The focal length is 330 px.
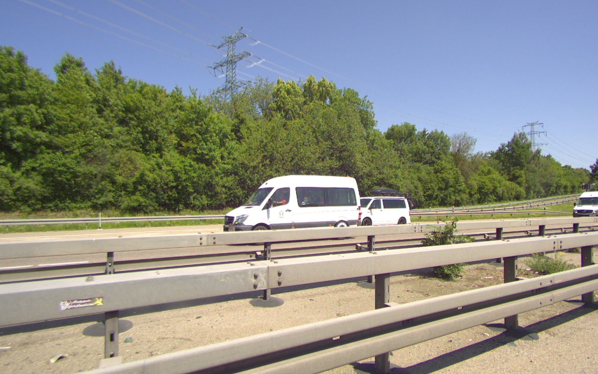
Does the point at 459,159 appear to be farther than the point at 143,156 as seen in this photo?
Yes

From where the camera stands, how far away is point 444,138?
62259mm

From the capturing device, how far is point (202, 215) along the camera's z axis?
27204mm

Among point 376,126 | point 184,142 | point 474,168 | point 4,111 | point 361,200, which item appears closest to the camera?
point 361,200

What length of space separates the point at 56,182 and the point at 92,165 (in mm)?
3056

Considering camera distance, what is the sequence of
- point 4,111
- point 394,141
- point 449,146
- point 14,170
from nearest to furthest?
1. point 4,111
2. point 14,170
3. point 394,141
4. point 449,146

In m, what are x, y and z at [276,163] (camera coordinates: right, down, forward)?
(-2.41, -2.40, 35.56)

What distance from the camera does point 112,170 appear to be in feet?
89.0

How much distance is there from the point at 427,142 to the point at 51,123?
56.6 metres

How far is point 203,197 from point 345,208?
2097 centimetres

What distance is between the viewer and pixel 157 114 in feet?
101

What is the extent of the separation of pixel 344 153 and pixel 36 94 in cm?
2990

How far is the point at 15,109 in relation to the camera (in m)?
23.6

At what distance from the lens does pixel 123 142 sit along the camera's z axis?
2829 centimetres

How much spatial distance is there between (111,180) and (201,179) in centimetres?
806

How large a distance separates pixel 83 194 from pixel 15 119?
6.72m

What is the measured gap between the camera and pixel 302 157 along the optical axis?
37570 mm

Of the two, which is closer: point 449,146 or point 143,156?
point 143,156

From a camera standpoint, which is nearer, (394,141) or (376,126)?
(376,126)

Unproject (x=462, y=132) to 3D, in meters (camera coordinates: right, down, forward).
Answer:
(32.49, -10.49, 66.38)

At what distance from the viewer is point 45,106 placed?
2532cm

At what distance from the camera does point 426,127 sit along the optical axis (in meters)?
63.5

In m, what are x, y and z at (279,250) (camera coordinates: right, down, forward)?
(-0.58, 1.87, 10.14)
